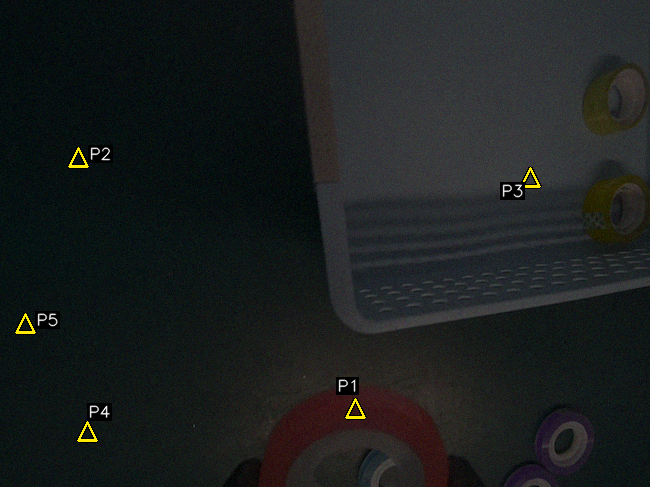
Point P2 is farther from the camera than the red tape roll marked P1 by 5.1 inches.
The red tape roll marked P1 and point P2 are 8.4 inches apart.
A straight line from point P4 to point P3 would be 13.7 inches long.
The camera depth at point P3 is 9.4 inches.
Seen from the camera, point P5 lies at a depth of 8.4 inches.
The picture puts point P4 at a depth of 8.6 inches.
